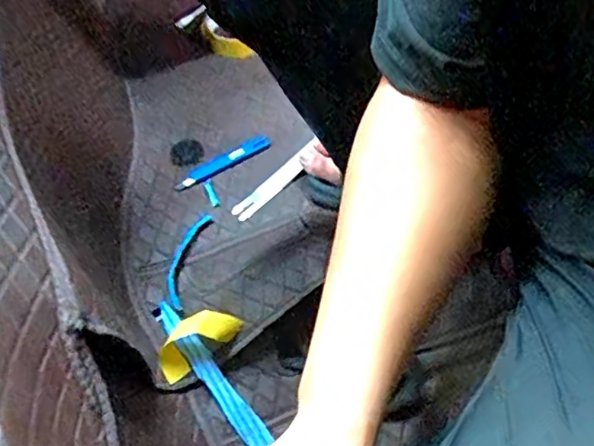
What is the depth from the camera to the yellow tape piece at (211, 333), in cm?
61.6
